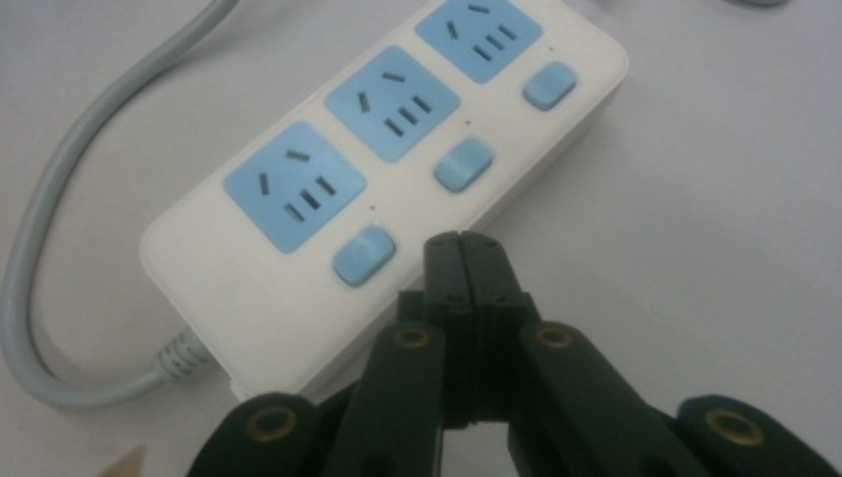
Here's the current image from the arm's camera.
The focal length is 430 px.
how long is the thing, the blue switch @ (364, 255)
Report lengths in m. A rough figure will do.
0.02 m
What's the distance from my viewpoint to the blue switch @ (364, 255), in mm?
127 mm
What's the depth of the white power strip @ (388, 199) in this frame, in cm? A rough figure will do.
13 cm
